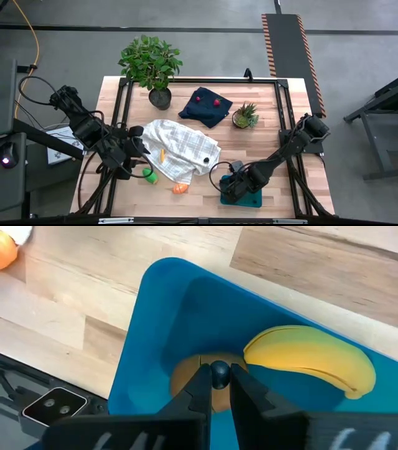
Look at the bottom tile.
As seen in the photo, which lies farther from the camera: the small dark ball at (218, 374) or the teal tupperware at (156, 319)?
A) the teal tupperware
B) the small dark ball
A
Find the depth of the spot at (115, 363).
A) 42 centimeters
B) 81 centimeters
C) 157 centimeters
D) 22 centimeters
D
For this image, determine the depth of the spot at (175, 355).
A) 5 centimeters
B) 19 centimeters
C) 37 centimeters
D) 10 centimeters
B
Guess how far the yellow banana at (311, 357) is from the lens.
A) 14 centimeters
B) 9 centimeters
A
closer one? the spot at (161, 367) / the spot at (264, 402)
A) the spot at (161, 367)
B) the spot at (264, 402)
B
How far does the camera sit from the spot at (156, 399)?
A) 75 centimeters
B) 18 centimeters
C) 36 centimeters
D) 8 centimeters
B
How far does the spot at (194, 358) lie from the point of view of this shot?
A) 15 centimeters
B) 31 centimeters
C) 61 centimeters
A
